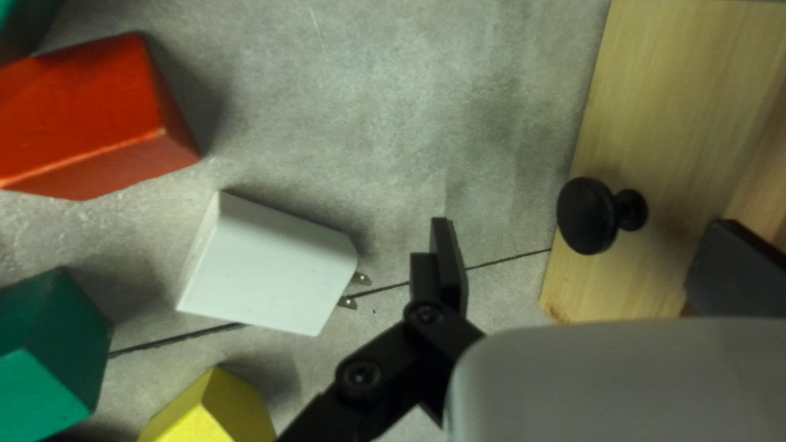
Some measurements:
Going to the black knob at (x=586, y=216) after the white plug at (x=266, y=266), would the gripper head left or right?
Right.

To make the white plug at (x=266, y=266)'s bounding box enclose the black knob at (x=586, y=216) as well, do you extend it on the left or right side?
Right.

